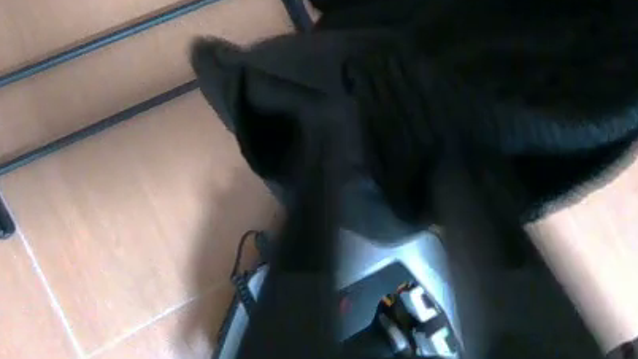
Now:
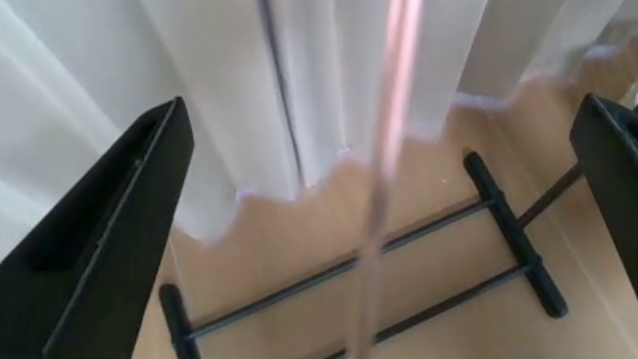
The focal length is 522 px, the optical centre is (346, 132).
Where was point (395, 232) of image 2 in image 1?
[177, 2]
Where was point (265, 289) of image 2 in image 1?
[34, 58]
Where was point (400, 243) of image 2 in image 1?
[181, 12]
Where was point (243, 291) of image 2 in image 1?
[8, 60]
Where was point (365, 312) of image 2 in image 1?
[145, 78]
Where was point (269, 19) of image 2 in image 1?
out of view
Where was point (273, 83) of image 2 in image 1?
out of view
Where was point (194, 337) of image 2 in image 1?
out of view
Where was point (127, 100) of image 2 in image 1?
out of view
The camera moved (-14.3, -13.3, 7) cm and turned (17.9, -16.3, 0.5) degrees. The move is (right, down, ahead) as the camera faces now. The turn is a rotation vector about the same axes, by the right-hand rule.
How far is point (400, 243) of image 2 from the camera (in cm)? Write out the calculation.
Match in image 1: (181, 12)
Lens distortion: small
With the camera's turn undone = (181, 12) rotated by (-17.9, 16.3, -0.5) degrees = (337, 181)
Parallax in x = 337 − 400 = -63 px
Pixels from centre = 337 − 346 = -9 px
Depth = (focal length × move right − pixels from centre × move ahead) ÷ parallax = (522 × (-14.3) − (-9) × 7) ÷ (-63) = (-7464.6 − (-63)) ÷ (-63) = -7401.6 ÷ (-63) = 117.5 cm
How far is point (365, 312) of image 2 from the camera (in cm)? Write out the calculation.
Match in image 1: (145, 78)
Lens distortion: small
With the camera's turn undone = (145, 78) rotated by (-17.9, 16.3, -0.5) degrees = (302, 243)
Parallax in y = 243 − 312 = -69 px
Pixels from centre = 243 − 132 = 111 px
Depth = (focal length × move down − pixels from centre × move ahead) ÷ parallax = (522 × (-13.3) − 111 × 7) ÷ (-69) = (-6942.6 − 777) ÷ (-69) = -7719.6 ÷ (-69) = 111.9 cm
